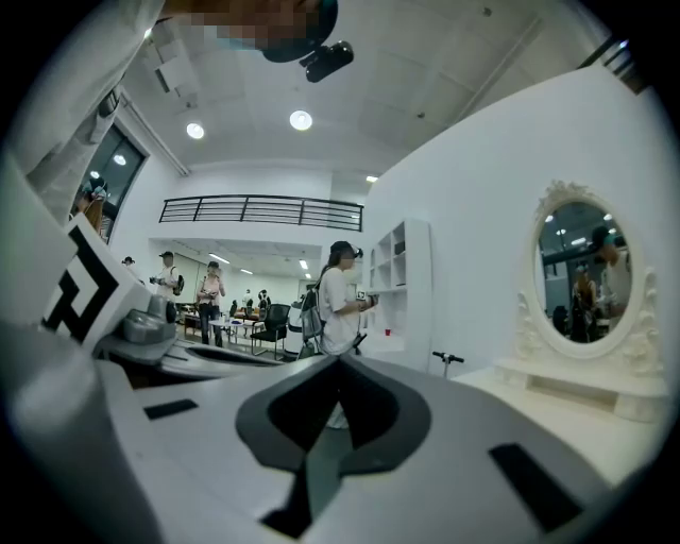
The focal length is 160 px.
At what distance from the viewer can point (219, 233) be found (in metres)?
3.505

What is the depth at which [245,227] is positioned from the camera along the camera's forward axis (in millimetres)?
3619

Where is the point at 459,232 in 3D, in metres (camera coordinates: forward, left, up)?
(0.984, -0.845, 0.309)

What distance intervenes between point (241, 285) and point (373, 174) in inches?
233.63

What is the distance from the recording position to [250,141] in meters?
3.471

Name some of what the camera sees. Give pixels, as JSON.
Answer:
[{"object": "mirror", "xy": [578, 271]}]

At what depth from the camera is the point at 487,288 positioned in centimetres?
74.3

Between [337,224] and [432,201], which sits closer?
[432,201]

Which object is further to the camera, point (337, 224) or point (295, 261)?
point (295, 261)

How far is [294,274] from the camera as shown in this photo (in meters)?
5.647

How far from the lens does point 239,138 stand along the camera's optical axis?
3327 millimetres

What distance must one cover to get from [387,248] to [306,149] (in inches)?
162.30

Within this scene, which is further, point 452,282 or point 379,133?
point 379,133

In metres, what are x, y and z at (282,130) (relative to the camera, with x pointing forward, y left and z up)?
(3.314, 1.626, 3.930)

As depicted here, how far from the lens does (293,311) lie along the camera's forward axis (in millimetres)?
2410

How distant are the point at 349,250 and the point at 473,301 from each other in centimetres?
101.1

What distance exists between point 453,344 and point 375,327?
3.206ft

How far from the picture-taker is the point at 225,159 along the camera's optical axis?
3.774 metres
